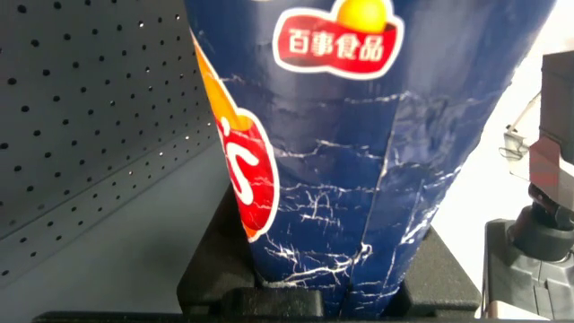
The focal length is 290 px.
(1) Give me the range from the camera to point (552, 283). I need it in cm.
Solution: 45 cm
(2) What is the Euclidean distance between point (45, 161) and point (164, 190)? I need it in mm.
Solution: 156 mm
